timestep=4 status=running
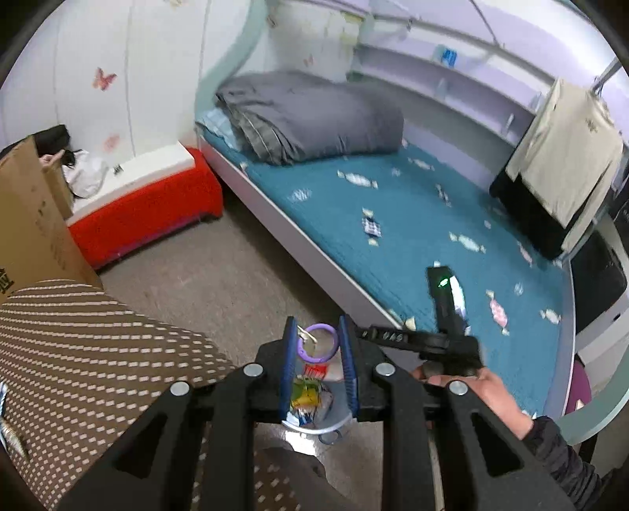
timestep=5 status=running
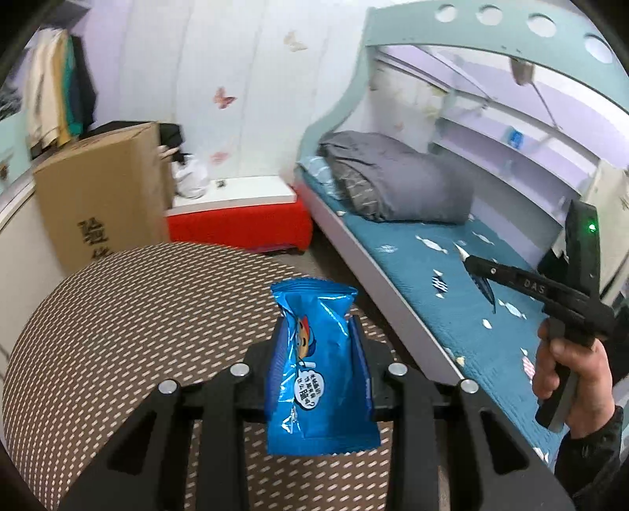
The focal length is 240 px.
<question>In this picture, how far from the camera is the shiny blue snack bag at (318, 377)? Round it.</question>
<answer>4 inches</answer>
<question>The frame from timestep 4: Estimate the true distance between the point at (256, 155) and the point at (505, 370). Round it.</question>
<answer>45 inches</answer>
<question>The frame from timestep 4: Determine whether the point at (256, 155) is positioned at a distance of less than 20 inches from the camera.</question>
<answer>no</answer>
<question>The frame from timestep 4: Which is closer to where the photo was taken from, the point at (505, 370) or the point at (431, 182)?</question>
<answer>the point at (505, 370)</answer>
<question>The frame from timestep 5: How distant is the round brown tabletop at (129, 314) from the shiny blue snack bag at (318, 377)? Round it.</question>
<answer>11 inches</answer>
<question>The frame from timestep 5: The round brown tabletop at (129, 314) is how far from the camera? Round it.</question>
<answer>9 inches</answer>
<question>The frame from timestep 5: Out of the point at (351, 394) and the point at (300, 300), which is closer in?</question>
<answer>the point at (351, 394)</answer>
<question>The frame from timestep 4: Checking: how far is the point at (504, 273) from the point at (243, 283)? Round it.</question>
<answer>43 inches</answer>
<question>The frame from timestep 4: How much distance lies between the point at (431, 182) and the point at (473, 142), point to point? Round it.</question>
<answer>19 inches</answer>
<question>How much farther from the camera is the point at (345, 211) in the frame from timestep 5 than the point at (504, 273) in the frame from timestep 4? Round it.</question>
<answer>16 inches</answer>
